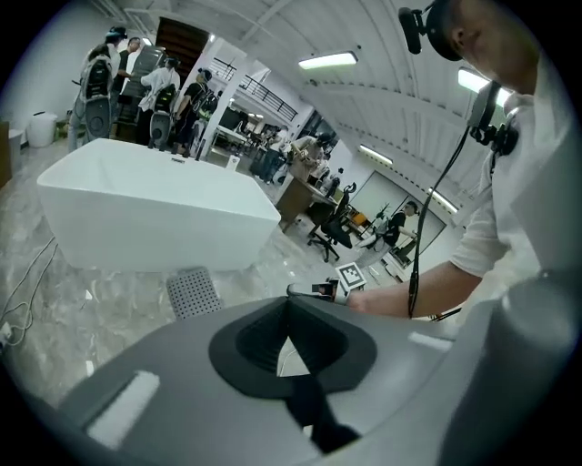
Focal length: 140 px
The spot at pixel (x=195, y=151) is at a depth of 2.08 m.
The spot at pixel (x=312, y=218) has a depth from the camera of 2.47 m.
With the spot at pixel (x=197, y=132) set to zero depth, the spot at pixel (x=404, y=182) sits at 1.91 m.
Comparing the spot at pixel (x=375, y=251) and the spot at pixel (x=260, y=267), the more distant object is the spot at pixel (x=375, y=251).
